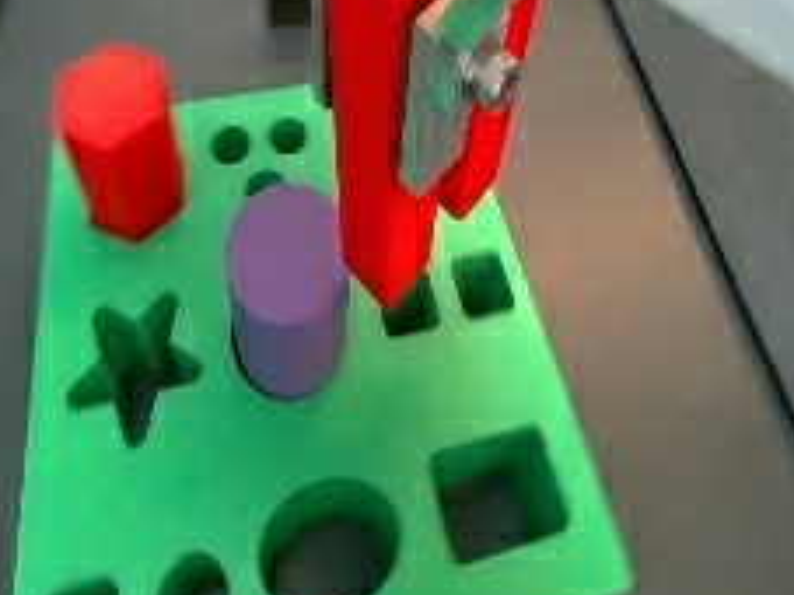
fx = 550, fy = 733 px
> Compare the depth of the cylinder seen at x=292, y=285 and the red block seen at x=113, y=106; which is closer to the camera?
the cylinder
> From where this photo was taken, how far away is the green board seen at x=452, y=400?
roughly 242 millimeters
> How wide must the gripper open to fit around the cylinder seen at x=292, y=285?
roughly 43 millimeters
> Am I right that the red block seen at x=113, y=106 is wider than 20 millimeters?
yep
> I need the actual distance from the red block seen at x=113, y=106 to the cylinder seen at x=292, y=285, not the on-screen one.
roughly 106 millimeters
